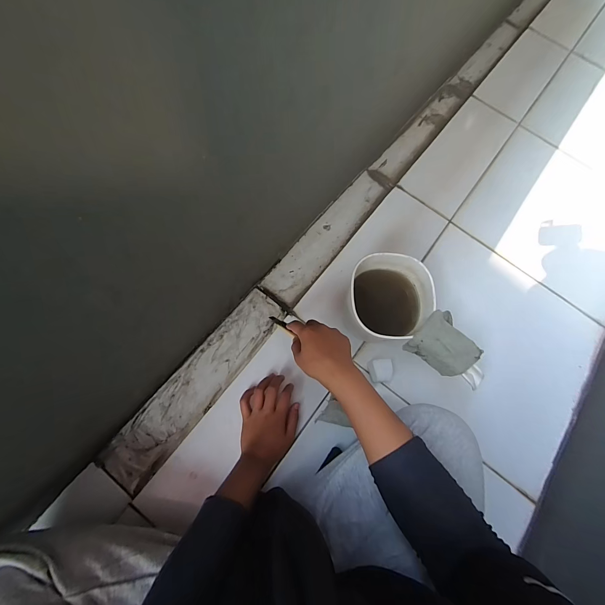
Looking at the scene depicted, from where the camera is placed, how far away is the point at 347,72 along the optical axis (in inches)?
27.14

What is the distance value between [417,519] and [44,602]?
40.8cm

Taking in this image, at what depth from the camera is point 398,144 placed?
76.1 cm

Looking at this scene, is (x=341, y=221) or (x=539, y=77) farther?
(x=539, y=77)

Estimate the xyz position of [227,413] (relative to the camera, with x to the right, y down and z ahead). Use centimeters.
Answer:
(-12.9, 19.2, 52.5)

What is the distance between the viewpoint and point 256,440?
0.476m

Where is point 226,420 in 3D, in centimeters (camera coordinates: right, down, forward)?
(-13.1, 20.3, 52.2)

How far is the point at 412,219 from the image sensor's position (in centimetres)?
67.2

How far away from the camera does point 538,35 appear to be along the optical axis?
35.70 inches

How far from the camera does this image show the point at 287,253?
64.1cm

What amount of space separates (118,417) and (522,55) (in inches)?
52.31

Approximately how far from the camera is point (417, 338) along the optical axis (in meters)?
0.480

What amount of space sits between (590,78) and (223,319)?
1.187 m

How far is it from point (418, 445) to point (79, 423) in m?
0.431

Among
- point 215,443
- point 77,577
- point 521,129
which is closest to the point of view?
point 77,577

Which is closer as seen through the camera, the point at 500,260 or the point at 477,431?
the point at 477,431

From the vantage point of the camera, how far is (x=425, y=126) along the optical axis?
78.7 centimetres

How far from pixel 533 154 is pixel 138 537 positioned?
1095 millimetres

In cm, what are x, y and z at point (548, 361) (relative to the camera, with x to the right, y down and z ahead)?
(49.9, 11.9, 61.5)

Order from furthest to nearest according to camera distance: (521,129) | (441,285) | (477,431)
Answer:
(521,129)
(441,285)
(477,431)

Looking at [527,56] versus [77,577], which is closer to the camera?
[77,577]

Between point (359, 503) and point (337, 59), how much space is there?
0.857 m

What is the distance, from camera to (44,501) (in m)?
0.453
